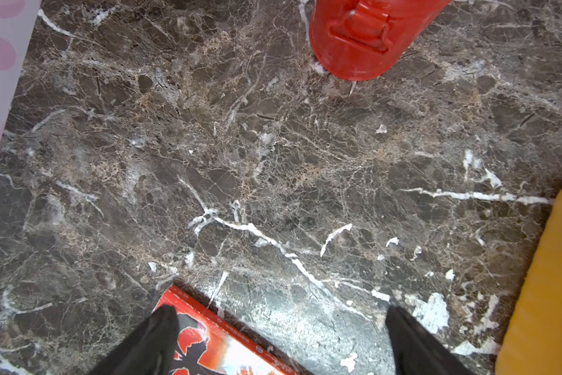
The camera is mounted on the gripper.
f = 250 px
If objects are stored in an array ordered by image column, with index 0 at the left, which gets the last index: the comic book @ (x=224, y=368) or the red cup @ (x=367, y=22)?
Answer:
The red cup.
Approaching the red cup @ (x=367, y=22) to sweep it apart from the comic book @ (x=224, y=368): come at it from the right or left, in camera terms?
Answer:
Left.
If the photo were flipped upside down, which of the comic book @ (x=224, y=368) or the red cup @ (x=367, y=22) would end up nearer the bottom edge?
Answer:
The red cup.
